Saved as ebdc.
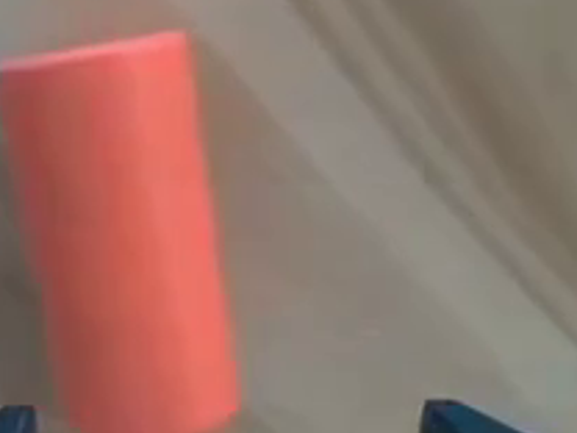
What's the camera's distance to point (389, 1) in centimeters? 15.1 cm
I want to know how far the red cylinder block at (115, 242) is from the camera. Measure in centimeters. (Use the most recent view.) 13.3 cm
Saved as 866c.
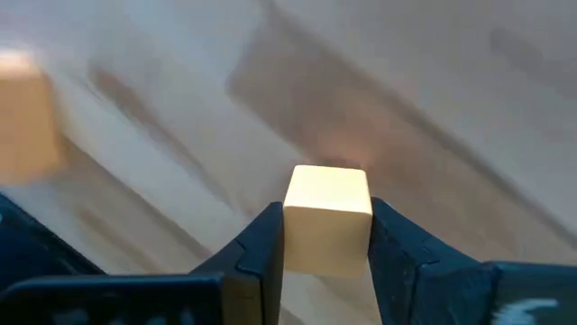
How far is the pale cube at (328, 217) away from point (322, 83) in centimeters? 5.1 cm
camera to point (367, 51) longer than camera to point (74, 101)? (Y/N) N
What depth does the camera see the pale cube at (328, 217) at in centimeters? 9.2 cm
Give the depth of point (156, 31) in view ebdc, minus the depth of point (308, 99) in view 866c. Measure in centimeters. 3.3 cm
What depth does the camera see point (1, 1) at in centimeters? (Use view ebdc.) 14.6 cm
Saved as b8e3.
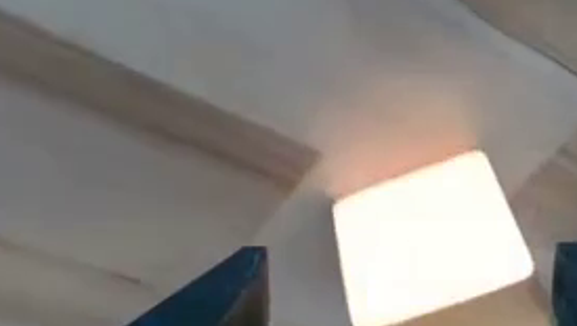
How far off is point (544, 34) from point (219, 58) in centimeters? 5.1 cm
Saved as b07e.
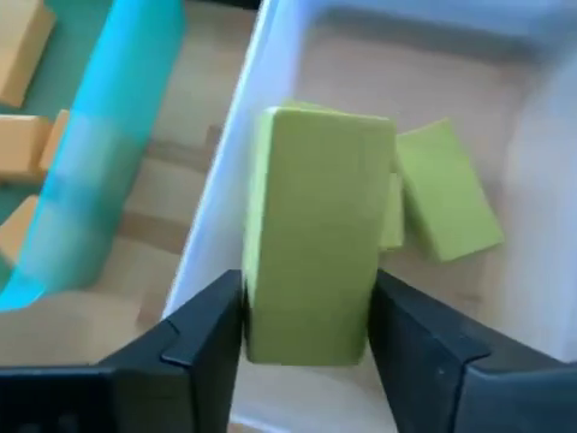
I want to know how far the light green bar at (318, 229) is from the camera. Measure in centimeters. 8.7 cm
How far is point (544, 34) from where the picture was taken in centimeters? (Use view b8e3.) 10.5 cm
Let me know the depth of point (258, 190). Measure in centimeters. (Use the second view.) 14.2 cm
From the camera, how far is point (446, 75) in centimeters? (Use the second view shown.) 9.8 cm
